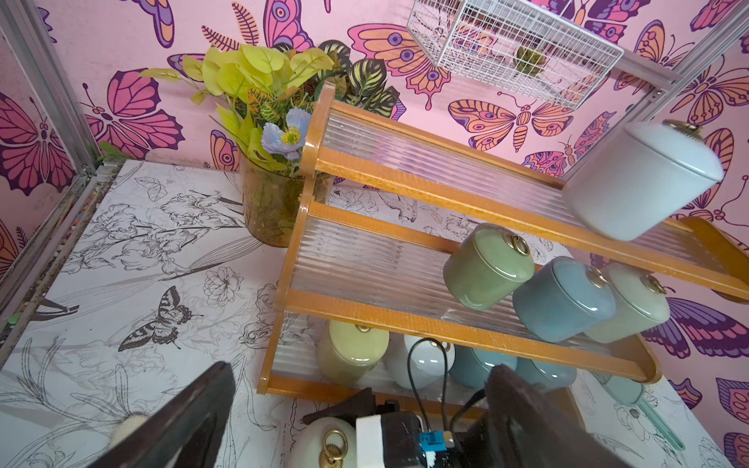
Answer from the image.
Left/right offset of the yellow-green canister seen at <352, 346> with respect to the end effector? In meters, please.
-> 0.012 m left
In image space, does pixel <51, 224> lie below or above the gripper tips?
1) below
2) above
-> 2) above
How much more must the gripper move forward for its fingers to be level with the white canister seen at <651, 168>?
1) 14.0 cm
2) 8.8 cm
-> 1) 14.0 cm
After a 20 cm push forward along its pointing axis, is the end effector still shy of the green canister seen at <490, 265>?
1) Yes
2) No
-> 2) No
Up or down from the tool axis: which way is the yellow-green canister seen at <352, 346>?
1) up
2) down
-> 2) down
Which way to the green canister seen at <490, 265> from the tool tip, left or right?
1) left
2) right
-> 2) right
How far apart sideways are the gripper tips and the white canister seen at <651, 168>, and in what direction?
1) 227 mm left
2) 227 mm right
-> 2) 227 mm right
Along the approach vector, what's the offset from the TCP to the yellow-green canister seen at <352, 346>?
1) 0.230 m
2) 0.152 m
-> 2) 0.152 m
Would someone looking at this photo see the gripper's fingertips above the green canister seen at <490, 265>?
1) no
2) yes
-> 1) no
